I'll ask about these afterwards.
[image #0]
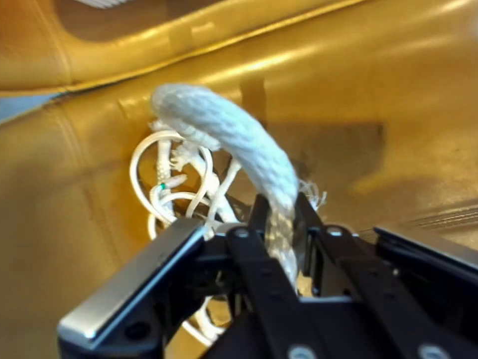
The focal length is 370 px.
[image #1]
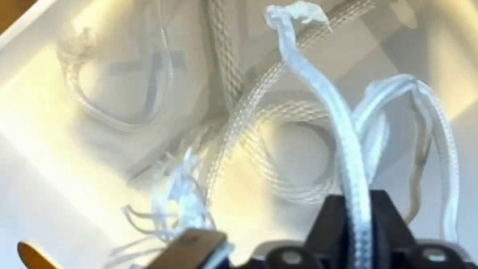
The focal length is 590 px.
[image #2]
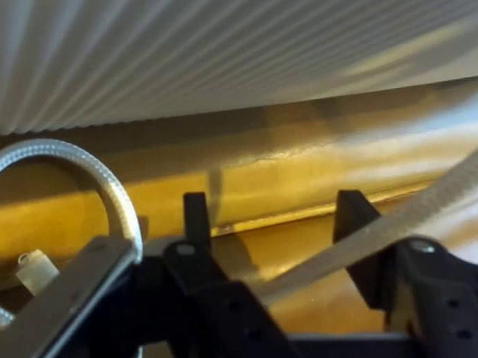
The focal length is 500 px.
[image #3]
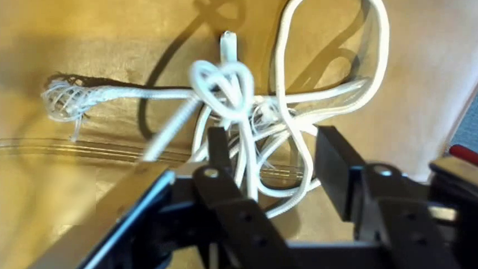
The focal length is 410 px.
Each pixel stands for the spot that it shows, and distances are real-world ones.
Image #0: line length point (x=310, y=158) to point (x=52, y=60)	23.6 cm.
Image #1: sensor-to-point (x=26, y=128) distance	46.2 cm.
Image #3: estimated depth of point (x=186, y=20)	27.3 cm.
